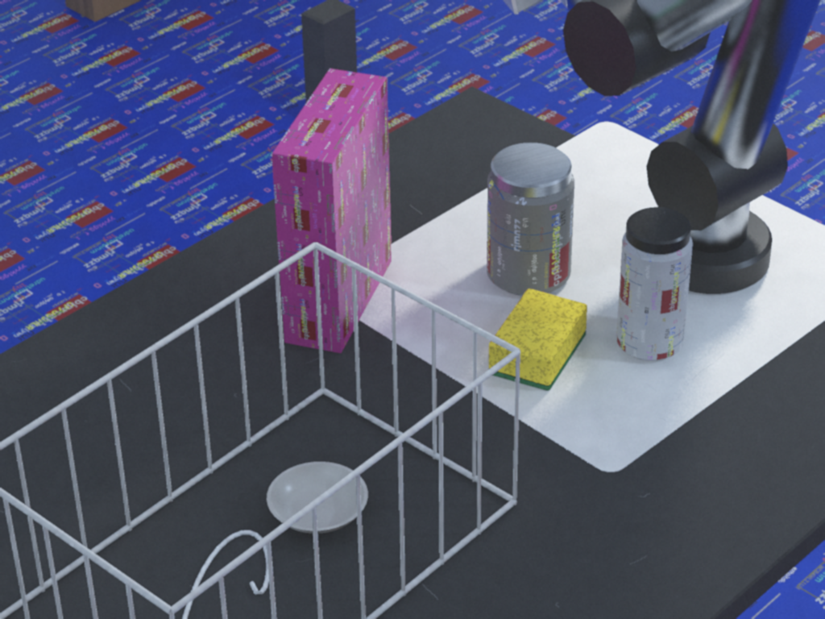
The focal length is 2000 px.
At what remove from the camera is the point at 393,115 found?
11.652 ft

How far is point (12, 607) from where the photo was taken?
1.663 meters

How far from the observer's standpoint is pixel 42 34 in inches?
149.61

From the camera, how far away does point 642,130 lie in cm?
350.0

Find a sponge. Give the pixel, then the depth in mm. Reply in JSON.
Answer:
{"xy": [540, 338], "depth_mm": 1886}

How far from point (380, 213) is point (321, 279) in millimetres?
129

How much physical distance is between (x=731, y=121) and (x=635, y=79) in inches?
4.17

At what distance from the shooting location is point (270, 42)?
3764 mm

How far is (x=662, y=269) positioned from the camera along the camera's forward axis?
72.61 inches

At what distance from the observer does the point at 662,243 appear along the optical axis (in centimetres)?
183.0

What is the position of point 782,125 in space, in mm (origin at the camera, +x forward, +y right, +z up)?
(3508, 649, 323)

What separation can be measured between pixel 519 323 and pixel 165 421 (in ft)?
1.136

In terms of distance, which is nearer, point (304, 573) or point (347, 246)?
point (304, 573)

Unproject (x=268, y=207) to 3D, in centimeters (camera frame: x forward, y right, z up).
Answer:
(213.3, -15.3, 10.9)

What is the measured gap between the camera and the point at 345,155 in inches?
72.16

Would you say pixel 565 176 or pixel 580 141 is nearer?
pixel 565 176

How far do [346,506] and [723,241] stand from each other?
0.497 metres

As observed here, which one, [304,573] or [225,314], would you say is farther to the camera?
[225,314]

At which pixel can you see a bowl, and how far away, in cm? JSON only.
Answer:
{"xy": [307, 488], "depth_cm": 177.4}
